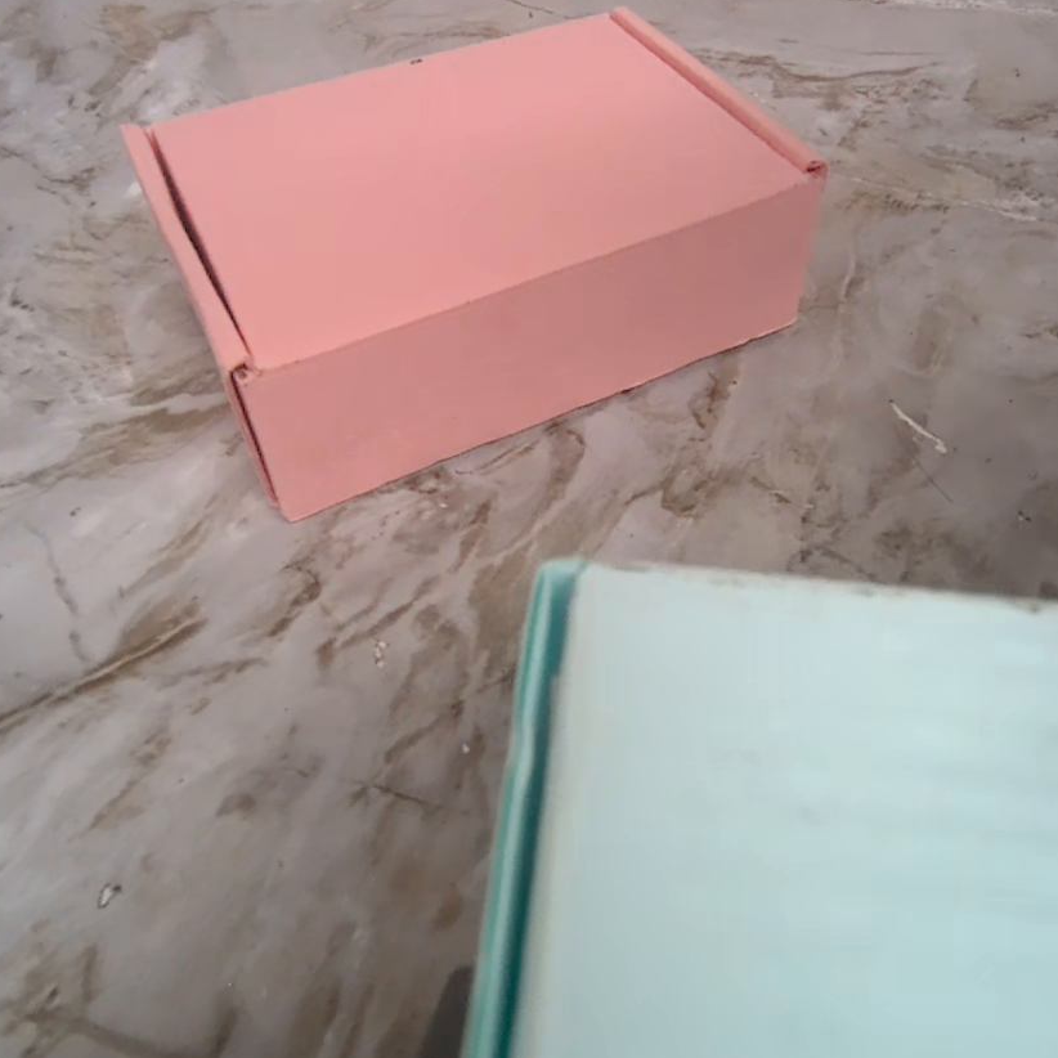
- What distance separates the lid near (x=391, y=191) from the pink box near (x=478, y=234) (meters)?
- 0.027 m
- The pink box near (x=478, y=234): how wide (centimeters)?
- 10.7 cm
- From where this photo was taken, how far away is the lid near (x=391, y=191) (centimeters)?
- 21.2 cm
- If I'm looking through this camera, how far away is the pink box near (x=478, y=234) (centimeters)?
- 20.2 cm
